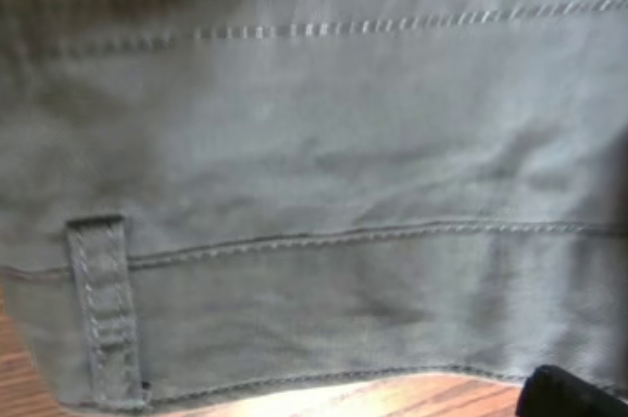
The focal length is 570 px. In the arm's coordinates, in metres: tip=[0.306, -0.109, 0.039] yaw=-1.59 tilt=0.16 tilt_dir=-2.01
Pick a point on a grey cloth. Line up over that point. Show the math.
Grey cloth: at (371, 120)
Going straight down, the gripper lands at: (225, 229)
Offset right in the picture ≈ 0.031 m
Offset up in the picture ≈ 0.028 m
Picture right, in the arm's axes = (cos(yaw), sin(yaw)) = (cos(-1.59), sin(-1.59)) = (-0.019, -1.000)
Picture up, in the arm's axes = (-sin(yaw), cos(yaw)) = (1.000, -0.019)
Move = offset right × picture right + offset up × picture up = 0.031 × (-0.019, -1.000) + 0.028 × (1.000, -0.019) = (0.027, -0.032) m
Target = tip + move = (0.306, -0.109) + (0.027, -0.032) = (0.333, -0.141) m
Length of the move = √(0.027² + (-0.032)²) = 0.042 m
Lined up before moving (within 0.02 m)? 0.042 ≥ 0.02, so no
